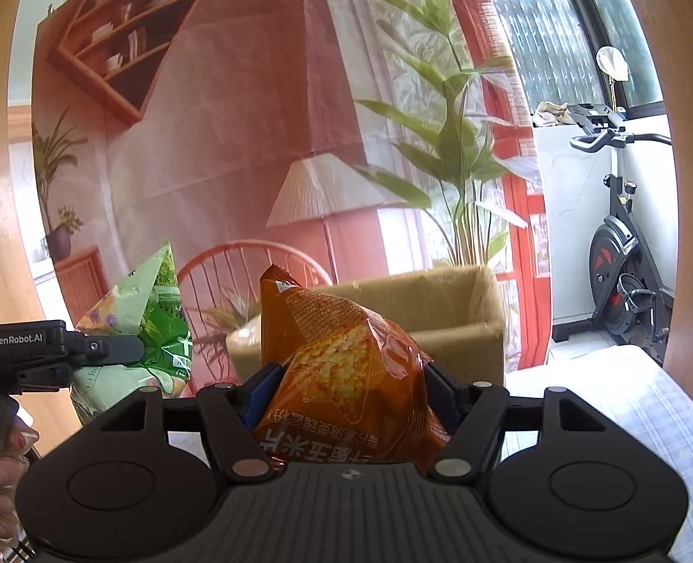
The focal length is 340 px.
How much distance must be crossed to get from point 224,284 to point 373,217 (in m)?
0.341

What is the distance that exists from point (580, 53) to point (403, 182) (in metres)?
1.708

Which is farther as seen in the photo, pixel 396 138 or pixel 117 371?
pixel 396 138

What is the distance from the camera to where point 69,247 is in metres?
0.659

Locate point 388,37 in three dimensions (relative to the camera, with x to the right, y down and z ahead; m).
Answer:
(0.086, -0.504, 0.579)

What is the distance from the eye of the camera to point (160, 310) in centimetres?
20.6

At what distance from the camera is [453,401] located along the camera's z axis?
99 millimetres

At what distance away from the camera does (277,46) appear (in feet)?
1.899

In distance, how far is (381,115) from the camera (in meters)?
0.625

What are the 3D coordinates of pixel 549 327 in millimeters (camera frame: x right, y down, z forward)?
(503, 112, 744)

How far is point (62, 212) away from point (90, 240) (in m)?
0.126

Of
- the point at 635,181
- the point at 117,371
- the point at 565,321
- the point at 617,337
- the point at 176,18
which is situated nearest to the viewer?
the point at 117,371

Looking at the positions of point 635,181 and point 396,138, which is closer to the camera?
point 396,138

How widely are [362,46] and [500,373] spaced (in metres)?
0.648

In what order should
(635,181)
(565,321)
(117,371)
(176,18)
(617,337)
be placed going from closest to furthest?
(117,371), (176,18), (635,181), (617,337), (565,321)

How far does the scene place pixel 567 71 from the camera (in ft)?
4.456

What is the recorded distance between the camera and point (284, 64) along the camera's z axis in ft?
1.938

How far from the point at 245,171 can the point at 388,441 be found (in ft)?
2.104

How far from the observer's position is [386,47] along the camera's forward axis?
1.921 feet

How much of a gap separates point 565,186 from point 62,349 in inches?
72.22

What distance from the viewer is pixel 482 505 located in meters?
0.045

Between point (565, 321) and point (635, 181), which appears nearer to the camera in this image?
point (635, 181)

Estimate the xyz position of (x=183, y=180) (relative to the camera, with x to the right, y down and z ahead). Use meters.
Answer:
(-0.342, -0.212, 0.644)
